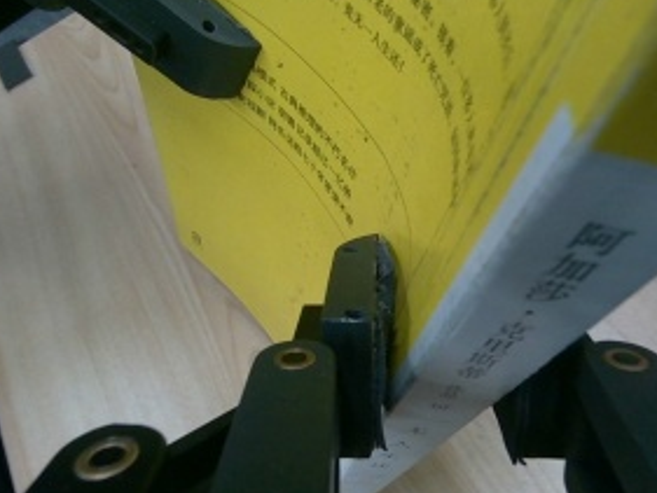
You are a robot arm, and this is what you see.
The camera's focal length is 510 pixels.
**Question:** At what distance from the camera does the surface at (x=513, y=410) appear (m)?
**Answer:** 0.077 metres

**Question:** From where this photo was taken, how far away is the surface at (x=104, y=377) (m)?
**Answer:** 0.263 metres

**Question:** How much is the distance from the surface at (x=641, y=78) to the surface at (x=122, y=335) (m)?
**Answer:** 0.275 metres

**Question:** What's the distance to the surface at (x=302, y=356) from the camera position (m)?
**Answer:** 0.070 metres

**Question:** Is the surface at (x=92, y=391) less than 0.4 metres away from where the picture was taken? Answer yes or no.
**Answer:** Yes

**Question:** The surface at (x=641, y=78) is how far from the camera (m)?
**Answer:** 0.029 metres

